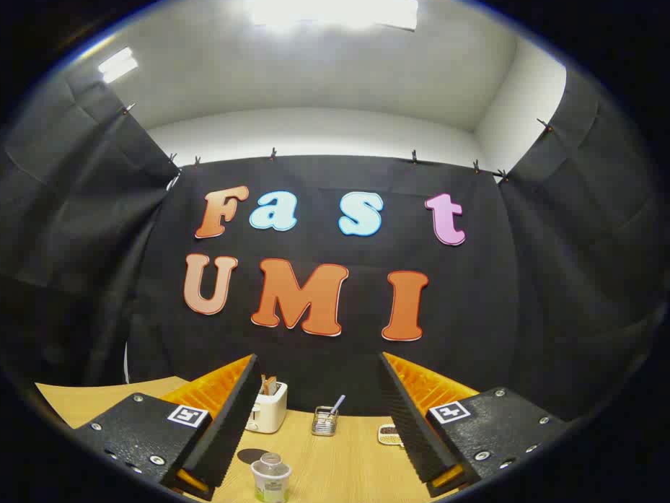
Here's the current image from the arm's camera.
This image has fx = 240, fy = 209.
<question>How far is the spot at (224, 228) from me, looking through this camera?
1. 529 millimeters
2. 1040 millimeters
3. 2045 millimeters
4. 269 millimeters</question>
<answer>2. 1040 millimeters</answer>
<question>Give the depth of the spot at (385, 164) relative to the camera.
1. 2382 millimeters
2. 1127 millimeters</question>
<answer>2. 1127 millimeters</answer>
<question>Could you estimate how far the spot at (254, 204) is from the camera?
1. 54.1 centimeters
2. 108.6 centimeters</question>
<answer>2. 108.6 centimeters</answer>
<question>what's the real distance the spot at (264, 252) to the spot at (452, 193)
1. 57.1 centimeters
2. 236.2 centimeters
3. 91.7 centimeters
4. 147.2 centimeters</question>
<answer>3. 91.7 centimeters</answer>
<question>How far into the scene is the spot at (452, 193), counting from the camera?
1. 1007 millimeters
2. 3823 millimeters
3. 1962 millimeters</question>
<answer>1. 1007 millimeters</answer>
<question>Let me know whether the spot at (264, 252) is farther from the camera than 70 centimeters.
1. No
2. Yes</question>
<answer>2. Yes</answer>
